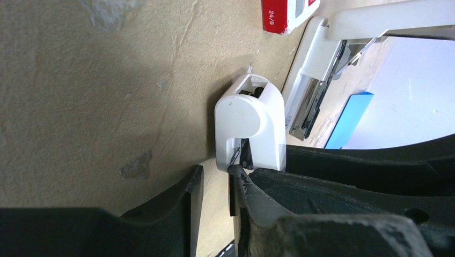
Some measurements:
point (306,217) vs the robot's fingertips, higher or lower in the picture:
lower
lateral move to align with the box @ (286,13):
0.036 m right
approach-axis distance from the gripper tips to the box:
0.042 m
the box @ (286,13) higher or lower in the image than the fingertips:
higher
